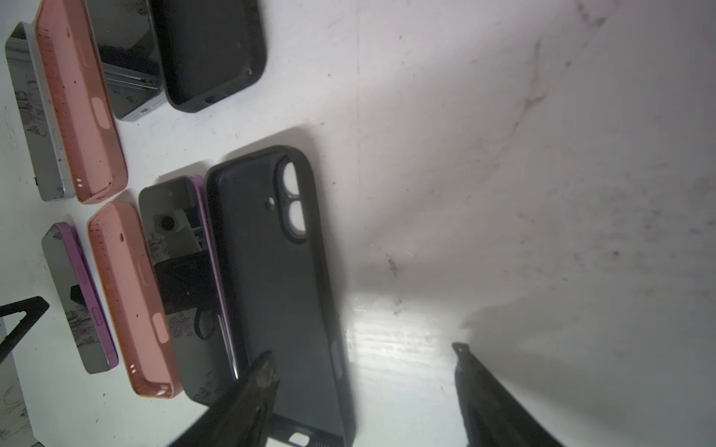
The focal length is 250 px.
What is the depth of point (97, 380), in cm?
28.3
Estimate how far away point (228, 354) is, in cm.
15.8
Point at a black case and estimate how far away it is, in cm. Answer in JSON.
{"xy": [272, 264], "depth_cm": 13.5}
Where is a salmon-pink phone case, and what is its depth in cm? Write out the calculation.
Pixel: (115, 227)
Endpoints: (107, 203), (159, 396)
Apparent span = √((159 - 107)² + (396 - 203)²) = 200 px
Real span ≈ 15.8 cm
Depth = focal length · real span / apparent span = 250 · 15.8 / 200 = 19.8 cm
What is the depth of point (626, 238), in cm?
7.6
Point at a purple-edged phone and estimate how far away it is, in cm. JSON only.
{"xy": [93, 362], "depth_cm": 26.1}
